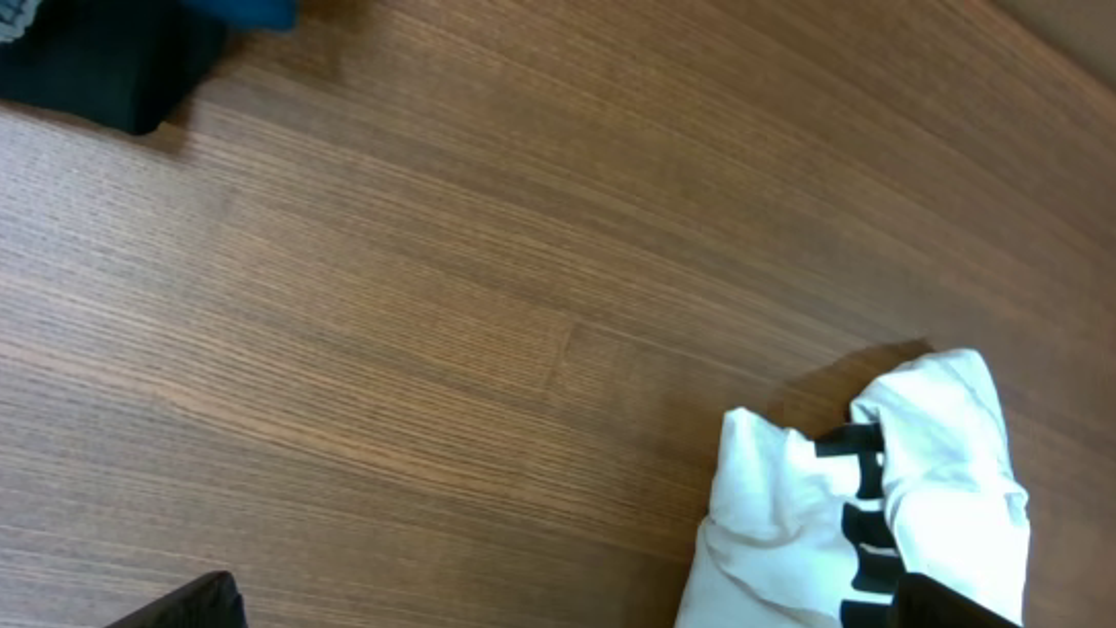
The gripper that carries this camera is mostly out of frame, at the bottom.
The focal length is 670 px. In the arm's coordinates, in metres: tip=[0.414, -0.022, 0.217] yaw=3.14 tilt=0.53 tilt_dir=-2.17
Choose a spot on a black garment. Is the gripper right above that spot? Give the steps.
Black garment: pixel (111, 58)
Where the gripper would land: (414, 429)
Offset right in the image ≈ -0.114 m
Offset up in the image ≈ 0.144 m
Image right, in the arm's axes = (cos(yaw), sin(yaw)) = (cos(3.14), sin(3.14)) = (-1.000, 0.002)
Image up, in the arm's axes = (-sin(yaw), cos(yaw)) = (-0.002, -1.000)
Move = offset right * image right + offset up * image up = -0.114 * (-1.000, 0.002) + 0.144 * (-0.002, -1.000) = (0.114, -0.144) m
Target = tip + move = (0.414, -0.022) + (0.114, -0.144) = (0.528, -0.166) m
Distance to move = sqrt(0.114^2 + (-0.144)^2) = 0.184 m
Lined up (within 0.02 m)? 0.184 >= 0.02, so no
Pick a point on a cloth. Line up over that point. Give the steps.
Cloth: pixel (879, 501)
Where the gripper would land: (414, 429)
Offset right in the image ≈ 0.232 m
Offset up in the image ≈ -0.039 m
Image right, in the arm's axes = (cos(yaw), sin(yaw)) = (cos(3.14), sin(3.14)) = (-1.000, 0.002)
Image up, in the arm's axes = (-sin(yaw), cos(yaw)) = (-0.002, -1.000)
Move = offset right * image right + offset up * image up = 0.232 * (-1.000, 0.002) + (-0.039) * (-0.002, -1.000) = (-0.232, 0.039) m
Target = tip + move = (0.414, -0.022) + (-0.232, 0.039) = (0.182, 0.017) m
Distance to move = sqrt((-0.232)^2 + 0.039^2) = 0.235 m
Already lined up (within 0.02 m)? 0.235 >= 0.02, so no
